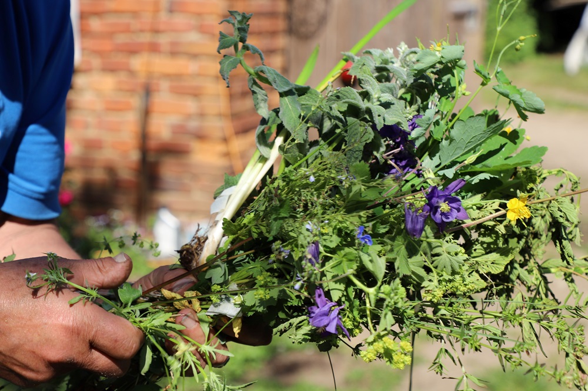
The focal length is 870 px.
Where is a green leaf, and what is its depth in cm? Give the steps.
Location: (467, 137)
Edges: (439, 155), (503, 120)
Size in the image = √((503 − 439)² + (155 − 120)²) = 73 px
Physical size ≈ 7.4 cm
Distance = focal length × physical size / size in the image = 870 × 7.4 / 73 = 88.2 cm
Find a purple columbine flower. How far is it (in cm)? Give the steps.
Location: (400, 147)
Edges: (399, 126), (401, 175)
Size in the image = √((401 − 399)² + (175 − 126)²) = 49 px
Physical size ≈ 5.1 cm
Distance = focal length × physical size / size in the image = 870 × 5.1 / 49 = 90.6 cm
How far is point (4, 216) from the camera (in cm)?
106.0
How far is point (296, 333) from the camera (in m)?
0.847
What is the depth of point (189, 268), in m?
0.935
